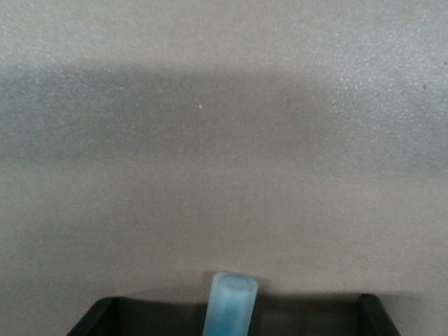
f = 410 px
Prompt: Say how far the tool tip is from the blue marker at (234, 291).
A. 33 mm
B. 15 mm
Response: A

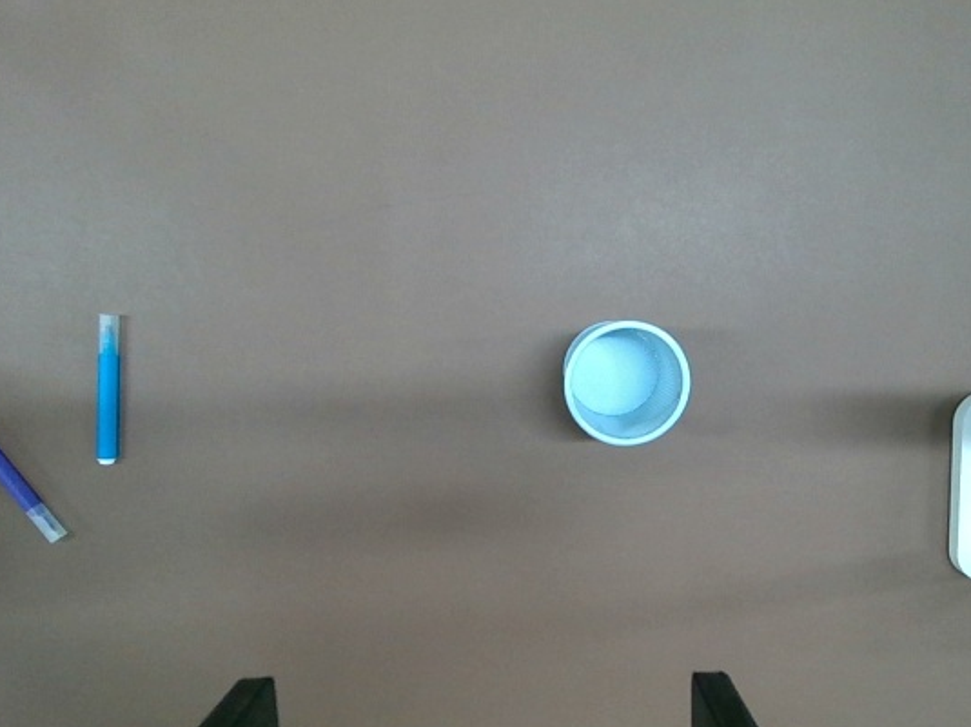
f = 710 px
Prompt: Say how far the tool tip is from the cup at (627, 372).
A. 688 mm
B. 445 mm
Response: B

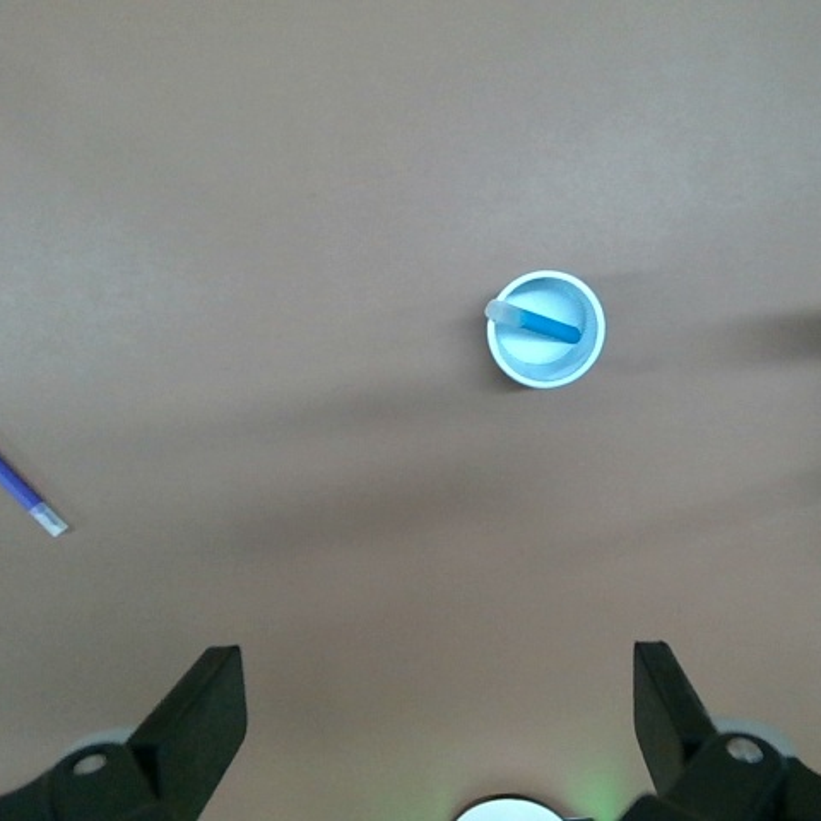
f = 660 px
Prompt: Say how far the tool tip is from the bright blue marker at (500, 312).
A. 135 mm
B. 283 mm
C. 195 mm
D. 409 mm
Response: D

